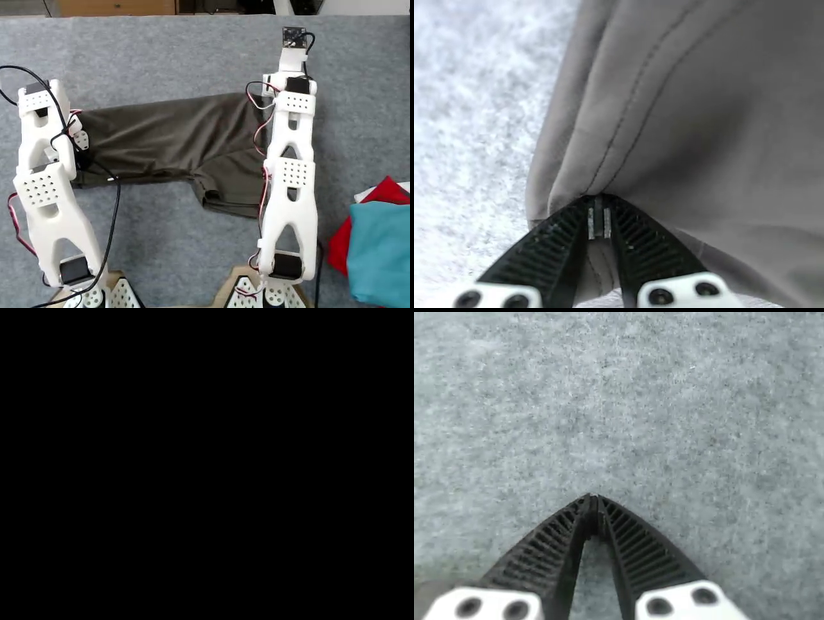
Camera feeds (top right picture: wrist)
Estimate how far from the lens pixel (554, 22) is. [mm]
Depth: 57 millimetres.
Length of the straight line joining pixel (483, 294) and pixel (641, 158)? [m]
About 0.056 metres apart.
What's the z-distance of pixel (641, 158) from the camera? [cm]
Looks like 9.2 centimetres.
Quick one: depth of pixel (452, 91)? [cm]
Looks like 7.2 centimetres.
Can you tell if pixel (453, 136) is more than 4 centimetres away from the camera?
Yes
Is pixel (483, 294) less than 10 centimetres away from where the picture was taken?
Yes
